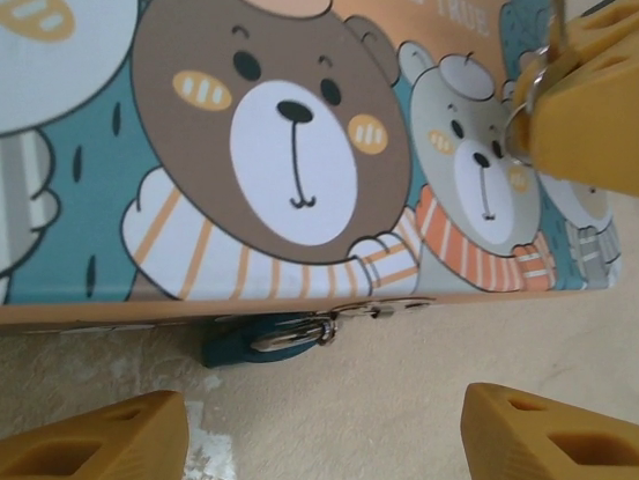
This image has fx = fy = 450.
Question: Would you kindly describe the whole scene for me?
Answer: A box-like item printed with cartoon bears in striped scarves on a teal background takes up the upper part of the view. A small dark teal object with a shiny metal part sits by its lower edge, against a worn beige surface. Yellow-orange gripper parts are visible at the lower corners and the upper right.

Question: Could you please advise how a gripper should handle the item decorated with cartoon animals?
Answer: Grip it gently by its edges.

Question: In this image, is pixel (267, 460) over 8 centimeters away from the camera?
Answer: Yep.

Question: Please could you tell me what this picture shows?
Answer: It shows a close-up from a gripper camera of an item printed with cartoon bears wearing striped scarves, with a small teal and metal object beside its edge.

Question: Which sits further from the lens, pixel (175, 437) or the point at (254, 341)?
Answer: The point at (254, 341) is the more distant one.

